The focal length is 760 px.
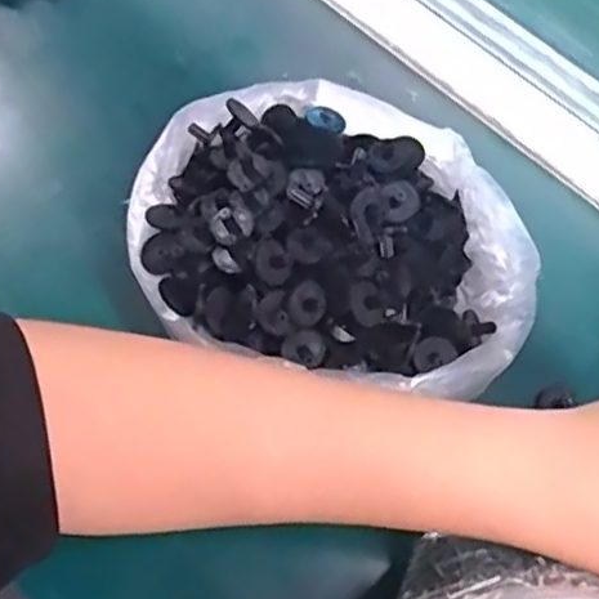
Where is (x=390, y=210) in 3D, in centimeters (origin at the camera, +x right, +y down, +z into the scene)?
(4.3, -4.2, 35.4)

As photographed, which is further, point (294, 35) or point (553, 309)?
point (294, 35)

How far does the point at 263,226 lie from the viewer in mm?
347

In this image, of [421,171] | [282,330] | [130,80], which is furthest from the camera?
[130,80]

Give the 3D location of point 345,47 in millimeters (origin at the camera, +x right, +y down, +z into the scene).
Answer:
(28, -152, 458)

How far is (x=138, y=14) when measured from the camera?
462mm

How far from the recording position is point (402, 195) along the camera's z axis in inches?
14.27

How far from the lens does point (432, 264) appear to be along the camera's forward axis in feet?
1.176

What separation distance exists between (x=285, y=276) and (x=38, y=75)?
217mm

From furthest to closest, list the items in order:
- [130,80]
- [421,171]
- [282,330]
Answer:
[130,80], [421,171], [282,330]

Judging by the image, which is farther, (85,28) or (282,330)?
(85,28)

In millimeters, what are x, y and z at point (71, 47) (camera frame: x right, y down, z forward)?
(-134, -149, 455)

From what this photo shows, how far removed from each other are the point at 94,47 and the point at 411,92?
0.187 m

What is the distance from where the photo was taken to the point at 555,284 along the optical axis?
1.320 feet

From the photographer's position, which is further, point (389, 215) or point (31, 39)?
point (31, 39)

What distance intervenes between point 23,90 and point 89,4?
69 mm

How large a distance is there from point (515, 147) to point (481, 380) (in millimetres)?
163

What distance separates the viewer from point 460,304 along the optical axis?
1.197ft

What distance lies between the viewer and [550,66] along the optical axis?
1.506 ft

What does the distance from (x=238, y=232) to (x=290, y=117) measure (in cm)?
7.7

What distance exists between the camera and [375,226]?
0.348 metres

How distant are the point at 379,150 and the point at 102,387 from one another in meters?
0.184

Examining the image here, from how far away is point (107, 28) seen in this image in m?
0.455
